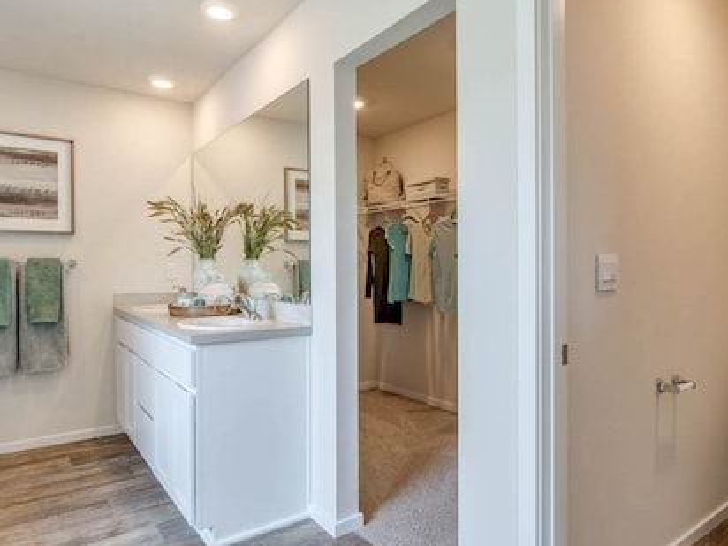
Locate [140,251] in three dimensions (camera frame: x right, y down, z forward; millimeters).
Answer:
(-1592, -151, 3605)

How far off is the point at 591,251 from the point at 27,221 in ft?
10.8

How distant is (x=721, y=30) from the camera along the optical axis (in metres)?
2.21

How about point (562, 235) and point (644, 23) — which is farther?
point (644, 23)

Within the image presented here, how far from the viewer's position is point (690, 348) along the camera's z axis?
2.02 meters

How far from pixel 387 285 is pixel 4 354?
8.77 feet

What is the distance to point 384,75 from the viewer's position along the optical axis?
128 inches

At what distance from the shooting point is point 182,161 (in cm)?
378

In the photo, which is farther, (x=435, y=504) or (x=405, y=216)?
(x=405, y=216)

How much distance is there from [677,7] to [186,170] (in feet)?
10.3

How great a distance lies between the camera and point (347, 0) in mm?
2096

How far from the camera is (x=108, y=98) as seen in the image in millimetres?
3489

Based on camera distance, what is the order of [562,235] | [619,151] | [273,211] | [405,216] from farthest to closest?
[405,216], [273,211], [619,151], [562,235]

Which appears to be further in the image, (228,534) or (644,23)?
(228,534)

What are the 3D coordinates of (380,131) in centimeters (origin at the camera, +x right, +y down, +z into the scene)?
(15, -128, 456)

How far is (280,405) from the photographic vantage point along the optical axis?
228 centimetres

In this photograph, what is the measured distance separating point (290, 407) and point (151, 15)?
6.61 feet

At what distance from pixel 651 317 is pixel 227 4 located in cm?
228

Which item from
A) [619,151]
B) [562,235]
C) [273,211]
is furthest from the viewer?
[273,211]

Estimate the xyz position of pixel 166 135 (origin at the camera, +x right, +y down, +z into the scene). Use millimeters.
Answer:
(-1446, -1011, 3715)

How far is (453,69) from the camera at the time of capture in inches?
123

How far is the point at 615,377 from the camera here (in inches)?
66.3

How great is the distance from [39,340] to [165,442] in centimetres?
138
